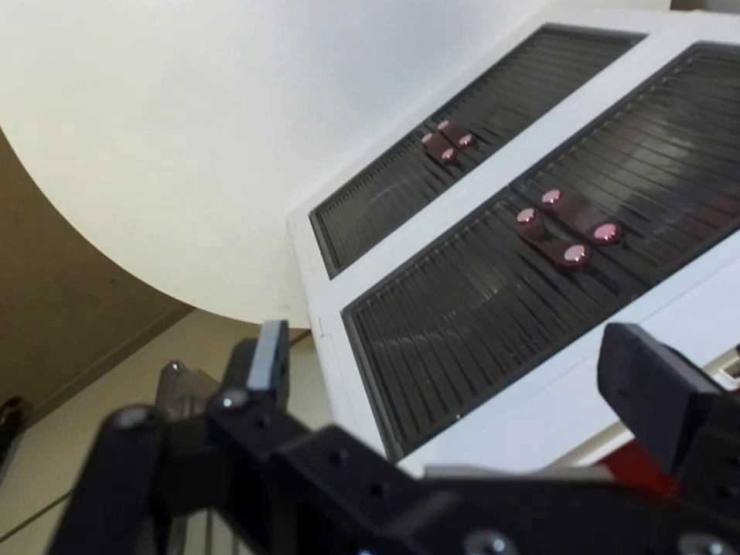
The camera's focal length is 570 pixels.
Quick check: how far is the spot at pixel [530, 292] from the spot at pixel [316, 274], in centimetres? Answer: 29.6 cm.
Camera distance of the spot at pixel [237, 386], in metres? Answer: 0.120 m.
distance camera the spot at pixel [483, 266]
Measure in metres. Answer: 0.486 m.
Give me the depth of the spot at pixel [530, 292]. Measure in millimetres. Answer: 427 mm.
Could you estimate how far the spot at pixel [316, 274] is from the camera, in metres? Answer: 0.661 m.
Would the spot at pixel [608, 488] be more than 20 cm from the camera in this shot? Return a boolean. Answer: False
